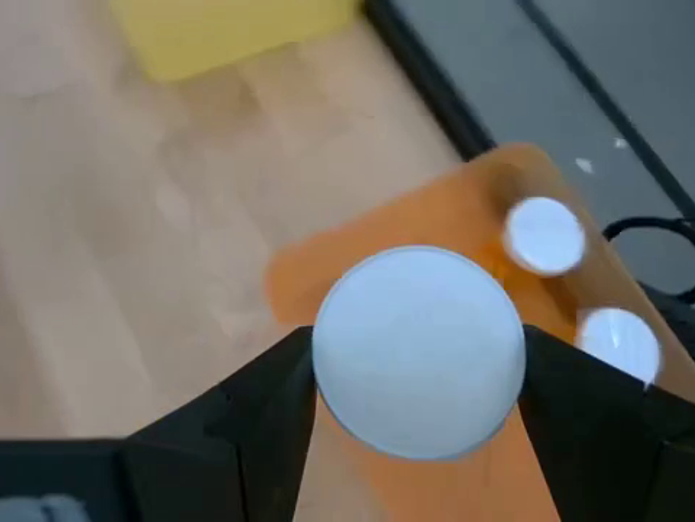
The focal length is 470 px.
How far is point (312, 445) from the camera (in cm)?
26.8
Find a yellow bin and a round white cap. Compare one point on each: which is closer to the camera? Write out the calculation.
Yellow bin: pixel (188, 35), depth ≈ 29.6 cm
Round white cap: pixel (417, 328), depth ≈ 10.0 cm
Depths: 10.0 < 29.6
Closer: round white cap
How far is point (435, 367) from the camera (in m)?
0.097
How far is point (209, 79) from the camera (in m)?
0.334
